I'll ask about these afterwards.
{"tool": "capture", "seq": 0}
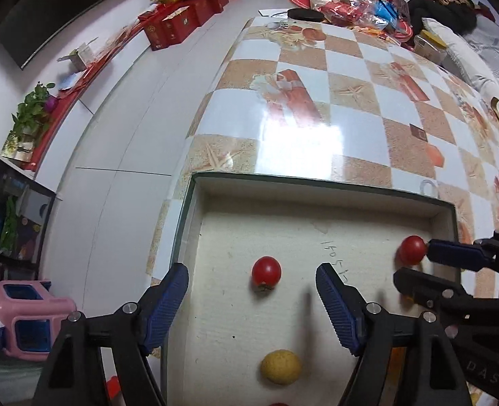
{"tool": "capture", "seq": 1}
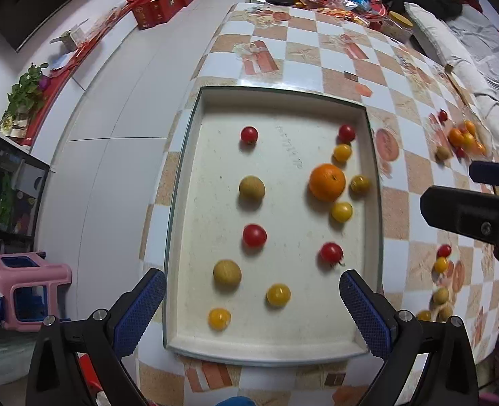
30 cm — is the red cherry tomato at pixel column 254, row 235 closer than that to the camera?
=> Yes.
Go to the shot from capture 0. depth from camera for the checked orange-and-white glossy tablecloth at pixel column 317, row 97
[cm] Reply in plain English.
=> Depth: 19.7 cm.
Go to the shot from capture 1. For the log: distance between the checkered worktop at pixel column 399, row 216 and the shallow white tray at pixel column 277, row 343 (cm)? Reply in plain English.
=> Estimated: 21.2 cm.
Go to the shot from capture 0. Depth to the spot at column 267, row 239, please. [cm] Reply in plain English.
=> The spot at column 267, row 239 sits about 14.4 cm away.
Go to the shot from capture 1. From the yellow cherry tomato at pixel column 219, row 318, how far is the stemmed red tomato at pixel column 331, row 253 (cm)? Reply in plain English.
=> Close to 12.5 cm.
